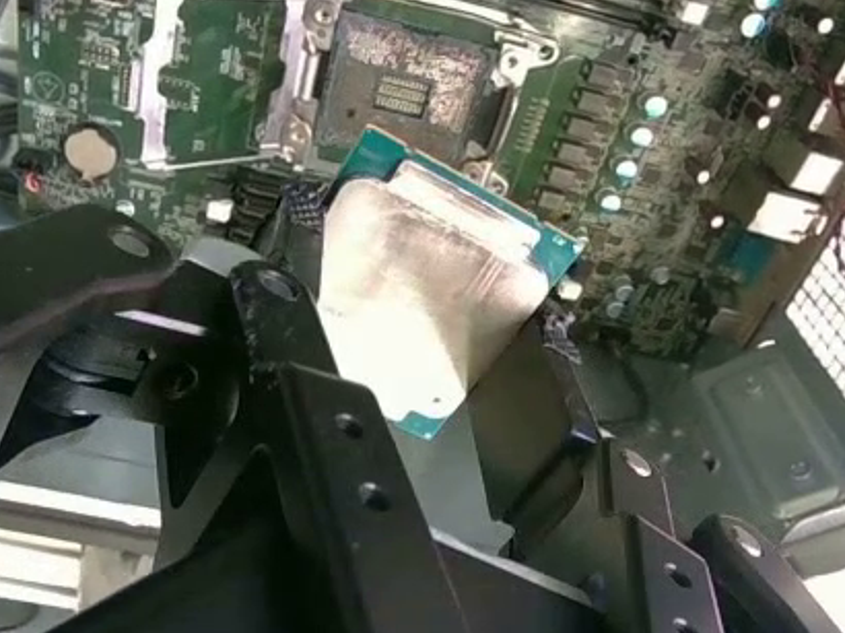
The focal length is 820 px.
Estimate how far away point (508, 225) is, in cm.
14.0
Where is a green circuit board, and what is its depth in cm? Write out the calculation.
Pixel: (635, 180)
Edges: (21, 103), (806, 103)
Apparent span = 806 − 21 = 785 px
Actual span ≈ 29.8 cm
Distance = focal length × actual span ÷ apparent span = 820 × 29.8 ÷ 785 = 31.1 cm
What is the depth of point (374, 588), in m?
0.068
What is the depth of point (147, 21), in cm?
29.6
